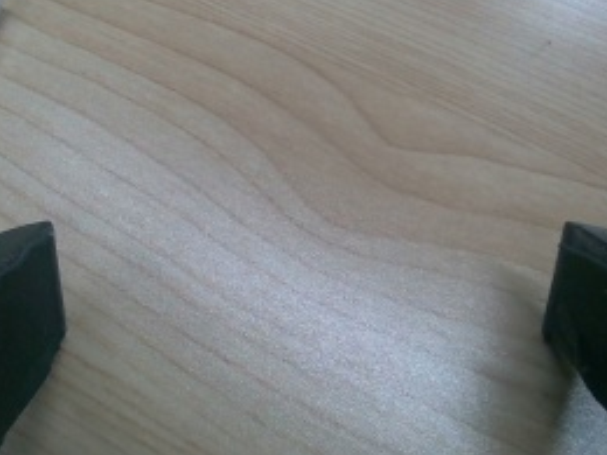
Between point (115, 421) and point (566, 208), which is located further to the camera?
point (566, 208)

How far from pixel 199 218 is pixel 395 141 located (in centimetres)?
4.8

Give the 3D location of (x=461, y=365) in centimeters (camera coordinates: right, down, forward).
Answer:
(2.9, 2.6, 9.9)

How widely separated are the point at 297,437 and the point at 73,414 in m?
0.04

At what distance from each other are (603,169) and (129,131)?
10.9 centimetres

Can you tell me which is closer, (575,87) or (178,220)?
(178,220)

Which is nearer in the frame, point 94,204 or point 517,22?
point 94,204

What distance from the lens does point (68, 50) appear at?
124 mm

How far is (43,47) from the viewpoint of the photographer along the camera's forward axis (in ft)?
0.41

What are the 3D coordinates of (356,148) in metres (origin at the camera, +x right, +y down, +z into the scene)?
(0.012, -0.018, 0.118)

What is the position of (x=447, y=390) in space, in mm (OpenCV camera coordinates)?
(26, 30, 97)

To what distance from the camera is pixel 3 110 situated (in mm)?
115

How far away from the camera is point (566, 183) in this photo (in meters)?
0.12

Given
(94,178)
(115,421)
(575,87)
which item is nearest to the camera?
(115,421)

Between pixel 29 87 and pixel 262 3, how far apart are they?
0.07 meters

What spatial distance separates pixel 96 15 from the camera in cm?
13.0

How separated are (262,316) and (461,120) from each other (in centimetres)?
6.6

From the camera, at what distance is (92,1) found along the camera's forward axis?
13.2 cm

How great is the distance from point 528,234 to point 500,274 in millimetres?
12

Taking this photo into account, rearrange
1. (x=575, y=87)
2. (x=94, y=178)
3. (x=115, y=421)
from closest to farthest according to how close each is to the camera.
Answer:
(x=115, y=421)
(x=94, y=178)
(x=575, y=87)

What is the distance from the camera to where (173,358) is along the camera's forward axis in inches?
3.74

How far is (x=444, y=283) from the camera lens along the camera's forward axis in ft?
0.35

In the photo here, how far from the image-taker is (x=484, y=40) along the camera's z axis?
13.4 centimetres
